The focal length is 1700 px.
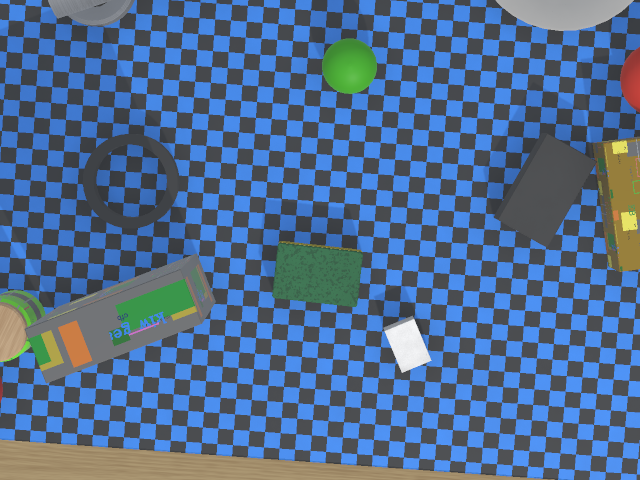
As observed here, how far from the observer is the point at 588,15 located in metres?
1.756

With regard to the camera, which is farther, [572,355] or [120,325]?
[572,355]

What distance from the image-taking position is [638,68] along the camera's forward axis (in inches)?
67.55

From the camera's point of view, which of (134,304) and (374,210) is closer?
(134,304)

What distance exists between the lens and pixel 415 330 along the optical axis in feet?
5.786

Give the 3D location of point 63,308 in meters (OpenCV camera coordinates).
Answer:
(-0.256, 0.068, 1.699)

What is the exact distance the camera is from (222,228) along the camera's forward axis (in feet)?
5.865

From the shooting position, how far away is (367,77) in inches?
68.16

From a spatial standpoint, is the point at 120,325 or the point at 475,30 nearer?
the point at 120,325

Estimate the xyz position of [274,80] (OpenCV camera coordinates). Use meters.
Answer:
(-0.047, -0.166, 1.778)

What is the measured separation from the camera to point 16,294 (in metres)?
1.748

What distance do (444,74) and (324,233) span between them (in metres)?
0.208

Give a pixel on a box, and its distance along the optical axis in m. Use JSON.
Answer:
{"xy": [121, 318], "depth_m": 1.585}

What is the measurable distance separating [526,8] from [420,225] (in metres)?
0.250

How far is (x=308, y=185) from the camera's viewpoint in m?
1.785

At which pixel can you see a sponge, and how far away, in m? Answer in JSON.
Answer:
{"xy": [317, 273], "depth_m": 1.752}

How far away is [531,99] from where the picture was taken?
5.837 ft

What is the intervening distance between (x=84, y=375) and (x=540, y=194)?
51.3 centimetres

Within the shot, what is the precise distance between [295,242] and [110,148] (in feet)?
0.707
